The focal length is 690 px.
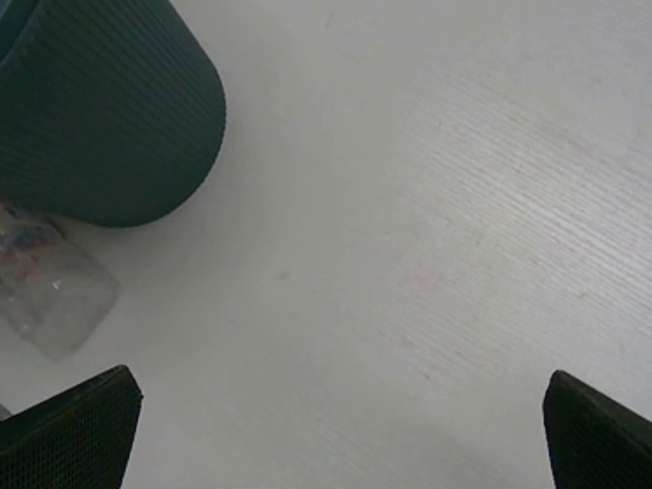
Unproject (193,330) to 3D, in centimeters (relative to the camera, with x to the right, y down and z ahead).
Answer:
(-9.6, 6.4, 50.0)

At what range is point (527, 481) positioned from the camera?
41.3 cm

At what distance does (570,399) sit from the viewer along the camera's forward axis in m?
0.126

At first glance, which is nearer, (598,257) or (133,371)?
(598,257)

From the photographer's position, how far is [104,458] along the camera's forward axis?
0.130m

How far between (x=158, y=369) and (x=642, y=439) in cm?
44.2

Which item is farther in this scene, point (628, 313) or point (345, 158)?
point (345, 158)

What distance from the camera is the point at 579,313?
42.7 centimetres

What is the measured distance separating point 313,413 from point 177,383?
105 mm

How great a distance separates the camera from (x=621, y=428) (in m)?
0.102

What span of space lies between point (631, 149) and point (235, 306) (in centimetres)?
29.0

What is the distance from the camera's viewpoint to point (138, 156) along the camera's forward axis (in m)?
0.437

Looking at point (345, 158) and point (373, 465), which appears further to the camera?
point (345, 158)

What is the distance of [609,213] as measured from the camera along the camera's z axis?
1.430ft

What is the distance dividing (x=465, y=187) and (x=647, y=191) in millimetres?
117

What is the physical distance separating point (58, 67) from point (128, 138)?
0.292 ft

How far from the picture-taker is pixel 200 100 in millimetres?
477

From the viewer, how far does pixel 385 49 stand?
1.655 feet

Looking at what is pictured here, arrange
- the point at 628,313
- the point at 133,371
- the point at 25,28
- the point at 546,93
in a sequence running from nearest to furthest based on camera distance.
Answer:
the point at 25,28 → the point at 628,313 → the point at 546,93 → the point at 133,371

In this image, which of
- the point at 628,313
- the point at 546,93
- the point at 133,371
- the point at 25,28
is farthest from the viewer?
the point at 133,371

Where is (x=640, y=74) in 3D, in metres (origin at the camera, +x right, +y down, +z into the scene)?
(0.208, -0.112, 0.450)

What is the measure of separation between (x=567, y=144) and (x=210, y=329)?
27.8 centimetres

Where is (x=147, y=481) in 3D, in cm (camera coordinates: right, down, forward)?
(-12.8, 17.1, 48.6)
